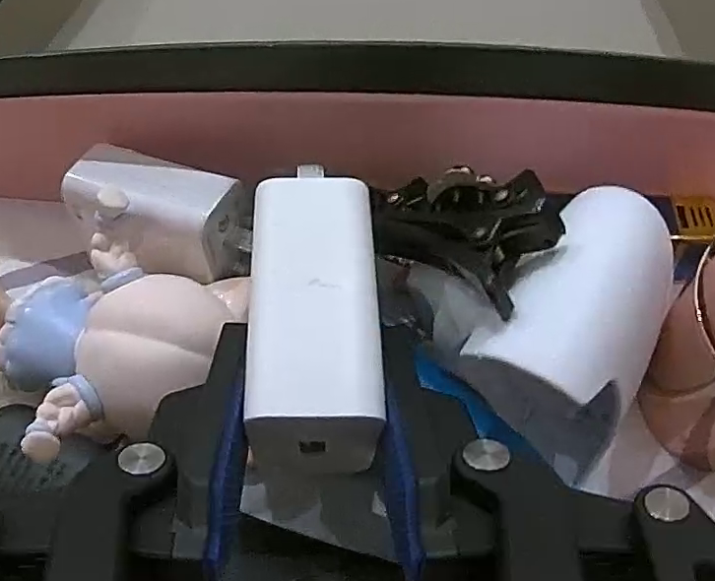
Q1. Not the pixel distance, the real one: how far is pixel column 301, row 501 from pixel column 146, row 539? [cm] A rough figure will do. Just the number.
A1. 6

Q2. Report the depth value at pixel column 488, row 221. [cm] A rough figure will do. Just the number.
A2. 11

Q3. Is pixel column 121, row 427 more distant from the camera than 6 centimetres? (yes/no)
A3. Yes

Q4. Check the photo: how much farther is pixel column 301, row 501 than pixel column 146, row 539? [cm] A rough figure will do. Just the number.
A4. 6

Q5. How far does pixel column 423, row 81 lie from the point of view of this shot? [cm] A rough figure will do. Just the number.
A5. 13

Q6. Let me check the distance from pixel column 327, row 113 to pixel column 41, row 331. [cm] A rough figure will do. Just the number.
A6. 9

